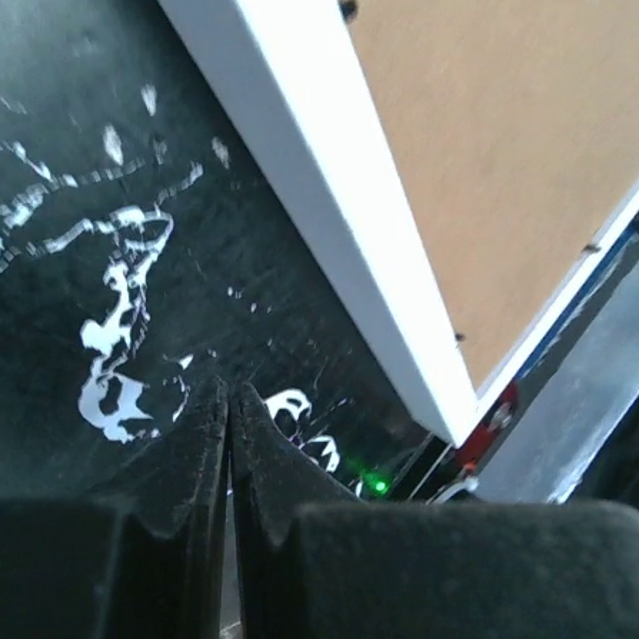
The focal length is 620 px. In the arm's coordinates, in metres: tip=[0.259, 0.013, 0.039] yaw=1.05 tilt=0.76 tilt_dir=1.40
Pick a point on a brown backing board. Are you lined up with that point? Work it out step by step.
Brown backing board: at (541, 66)
Where the gripper would land, going straight down: (176, 347)
Offset right in the picture ≈ 0.117 m
Offset up in the picture ≈ 0.056 m
Picture right, in the arm's axes = (cos(yaw), sin(yaw)) = (cos(1.05), sin(1.05)) = (0.498, 0.867)
Picture up, in the arm's axes = (-sin(yaw), cos(yaw)) = (-0.867, 0.498)
Move = offset right × picture right + offset up × picture up = 0.117 × (0.498, 0.867) + 0.056 × (-0.867, 0.498) = (0.010, 0.129) m
Goal = tip + move = (0.259, 0.013) + (0.010, 0.129) = (0.269, 0.142) m
Length of the move = √(0.010² + 0.129²) = 0.129 m
Lined up (within 0.02 m)? 0.129 ≥ 0.02, so no
